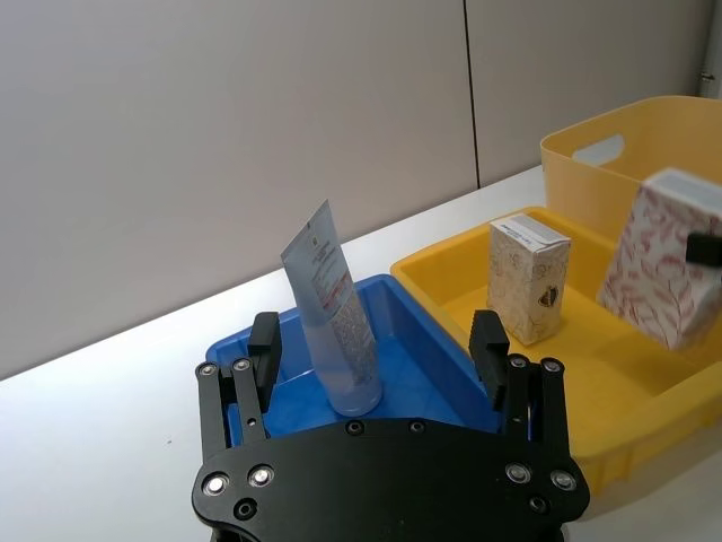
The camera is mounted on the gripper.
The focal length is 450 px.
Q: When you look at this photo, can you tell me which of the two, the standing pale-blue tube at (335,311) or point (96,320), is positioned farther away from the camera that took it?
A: point (96,320)
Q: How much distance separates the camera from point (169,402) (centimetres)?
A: 40.0
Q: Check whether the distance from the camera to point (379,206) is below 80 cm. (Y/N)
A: Y
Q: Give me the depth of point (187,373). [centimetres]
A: 42.6
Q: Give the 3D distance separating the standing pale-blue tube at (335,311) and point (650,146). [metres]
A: 0.467
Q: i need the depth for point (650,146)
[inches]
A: 20.4
